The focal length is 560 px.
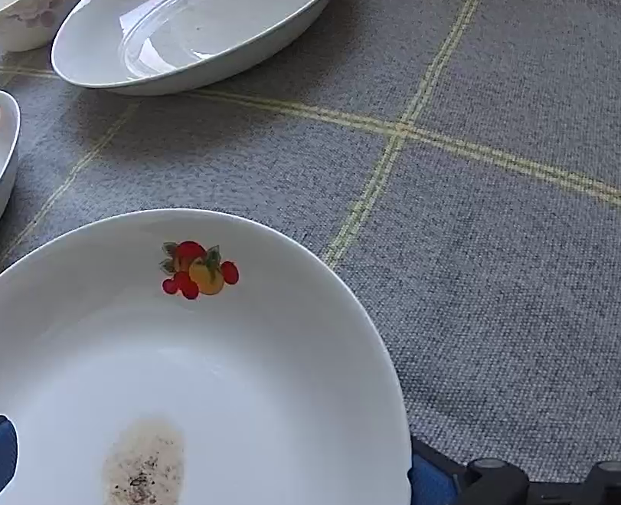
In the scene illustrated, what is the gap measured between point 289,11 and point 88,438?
23.8 cm

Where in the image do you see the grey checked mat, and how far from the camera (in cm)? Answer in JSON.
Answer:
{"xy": [557, 244], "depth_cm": 18.7}

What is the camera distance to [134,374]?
168mm

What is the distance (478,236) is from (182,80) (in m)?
0.150

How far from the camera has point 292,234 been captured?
0.709ft

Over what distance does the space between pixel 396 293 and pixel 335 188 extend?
53 millimetres

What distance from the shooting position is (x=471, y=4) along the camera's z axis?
0.274 metres

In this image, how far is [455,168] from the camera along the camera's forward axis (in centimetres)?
21.5

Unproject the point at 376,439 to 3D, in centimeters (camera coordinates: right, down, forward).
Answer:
(1.6, 4.1, 12.4)

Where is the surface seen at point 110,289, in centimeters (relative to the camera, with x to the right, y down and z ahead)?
(-6.4, 1.2, 17.9)

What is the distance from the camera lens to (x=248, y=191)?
23.3cm

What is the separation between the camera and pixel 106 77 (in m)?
0.294

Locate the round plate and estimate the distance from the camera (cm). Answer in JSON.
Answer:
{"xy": [213, 373], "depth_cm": 16.2}

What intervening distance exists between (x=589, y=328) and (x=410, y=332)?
0.059 metres

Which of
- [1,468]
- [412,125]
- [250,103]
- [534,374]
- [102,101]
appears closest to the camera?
[1,468]

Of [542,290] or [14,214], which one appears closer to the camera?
[542,290]

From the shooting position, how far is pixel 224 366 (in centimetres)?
16.3

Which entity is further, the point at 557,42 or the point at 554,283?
the point at 557,42

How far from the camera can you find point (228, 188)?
237mm
